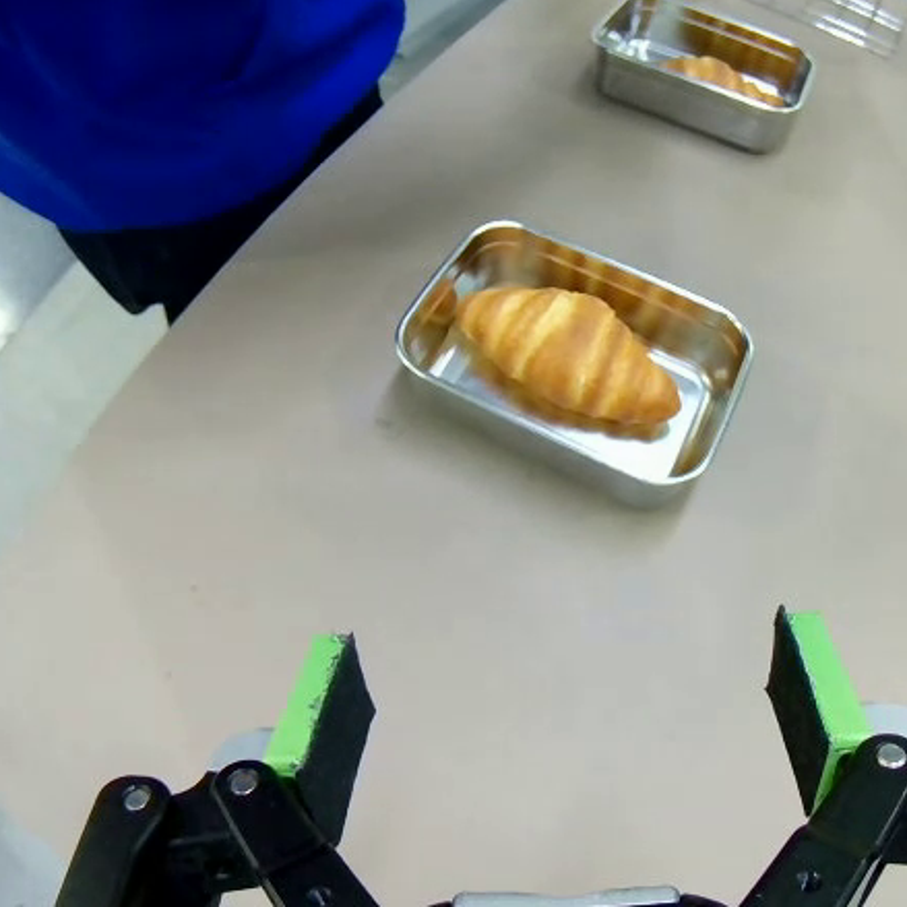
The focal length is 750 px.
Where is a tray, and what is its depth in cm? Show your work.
Pixel: (697, 339)
Edges: (526, 449), (619, 264)
Span in the image = sqrt((619 - 526)**2 + (449 - 264)**2) = 207 px
Actual span ~ 12.5 cm
Depth = focal length * actual span / span in the image = 750 * 12.5 / 207 = 45.3 cm
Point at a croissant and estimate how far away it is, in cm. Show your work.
Pixel: (558, 339)
Edges: (467, 297), (678, 403)
Span in the image = sqrt((678 - 467)**2 + (403 - 297)**2) = 236 px
Actual span ~ 14.3 cm
Depth = focal length * actual span / span in the image = 750 * 14.3 / 236 = 45.4 cm
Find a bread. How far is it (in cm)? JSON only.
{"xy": [705, 69], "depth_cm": 58.4}
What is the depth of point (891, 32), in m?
0.759
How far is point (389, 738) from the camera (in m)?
0.349
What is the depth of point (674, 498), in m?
0.432
